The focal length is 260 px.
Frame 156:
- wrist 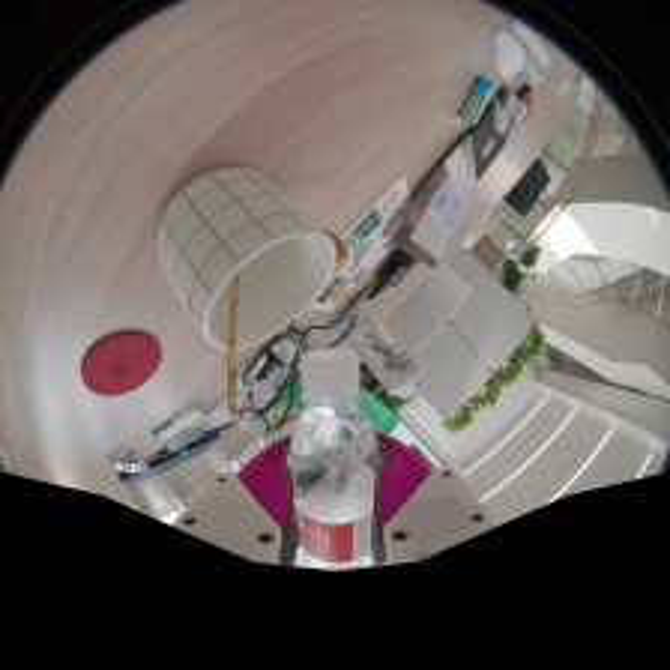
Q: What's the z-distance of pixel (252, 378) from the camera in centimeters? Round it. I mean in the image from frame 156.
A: 40 centimeters
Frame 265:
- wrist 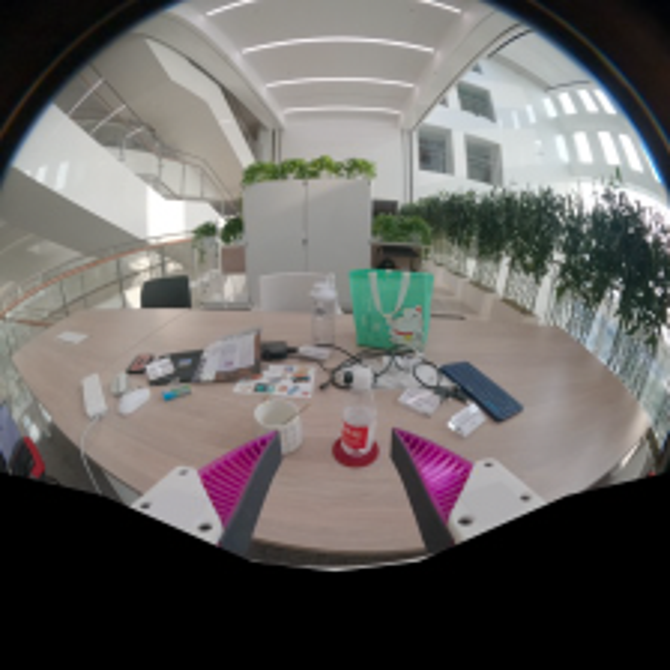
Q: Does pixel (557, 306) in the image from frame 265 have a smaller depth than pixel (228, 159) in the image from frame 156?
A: No
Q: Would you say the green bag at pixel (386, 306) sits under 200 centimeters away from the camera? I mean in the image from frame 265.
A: Yes
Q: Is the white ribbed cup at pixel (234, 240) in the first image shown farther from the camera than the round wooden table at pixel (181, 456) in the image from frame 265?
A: No
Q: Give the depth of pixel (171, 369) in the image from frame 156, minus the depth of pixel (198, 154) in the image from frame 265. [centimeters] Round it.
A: -385 centimeters
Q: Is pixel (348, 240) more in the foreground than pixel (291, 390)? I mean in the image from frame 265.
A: No
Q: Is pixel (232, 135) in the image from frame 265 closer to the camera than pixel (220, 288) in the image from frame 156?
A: No
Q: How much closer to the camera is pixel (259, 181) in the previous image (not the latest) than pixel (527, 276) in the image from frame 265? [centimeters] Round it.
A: 225 centimeters
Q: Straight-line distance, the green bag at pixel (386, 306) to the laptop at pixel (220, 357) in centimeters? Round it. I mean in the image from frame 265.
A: 55 centimeters
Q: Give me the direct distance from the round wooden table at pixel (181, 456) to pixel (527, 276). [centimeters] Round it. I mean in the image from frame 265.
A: 334 centimeters
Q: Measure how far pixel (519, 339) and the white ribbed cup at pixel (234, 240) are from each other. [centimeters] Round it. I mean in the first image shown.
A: 301 centimeters
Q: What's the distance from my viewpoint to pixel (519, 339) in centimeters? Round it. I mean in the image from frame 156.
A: 233 centimeters
